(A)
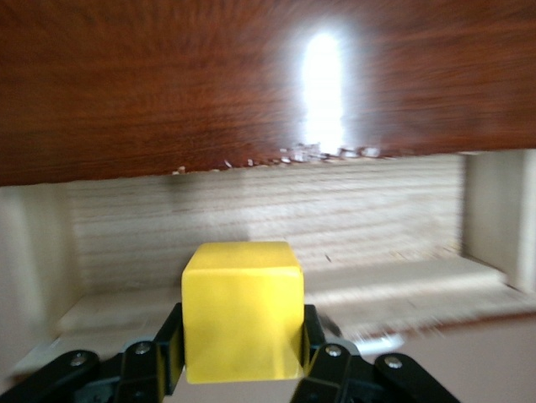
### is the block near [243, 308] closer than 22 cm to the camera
Yes.

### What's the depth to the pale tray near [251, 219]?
About 24.3 cm.

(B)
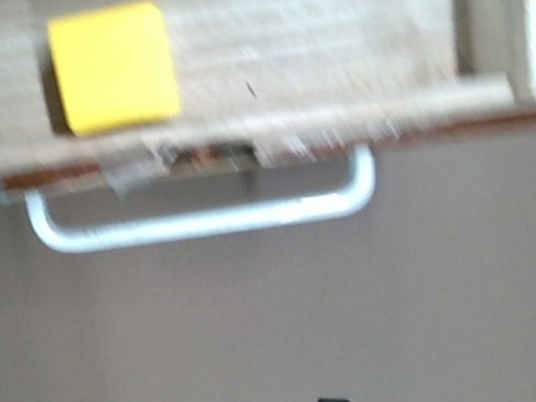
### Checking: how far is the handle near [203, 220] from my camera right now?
About 34.8 cm.

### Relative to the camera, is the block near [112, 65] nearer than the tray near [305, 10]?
Yes.

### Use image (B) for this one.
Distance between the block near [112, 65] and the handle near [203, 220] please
About 10.6 cm.

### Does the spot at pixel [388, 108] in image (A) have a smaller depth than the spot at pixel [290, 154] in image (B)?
Yes.

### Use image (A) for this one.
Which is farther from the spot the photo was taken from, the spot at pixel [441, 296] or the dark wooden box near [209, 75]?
The spot at pixel [441, 296].

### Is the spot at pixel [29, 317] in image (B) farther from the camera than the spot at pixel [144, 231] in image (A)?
Yes.

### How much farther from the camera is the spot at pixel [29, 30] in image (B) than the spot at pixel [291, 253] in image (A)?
15.0 cm.

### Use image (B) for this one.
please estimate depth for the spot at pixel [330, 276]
About 48.8 cm.

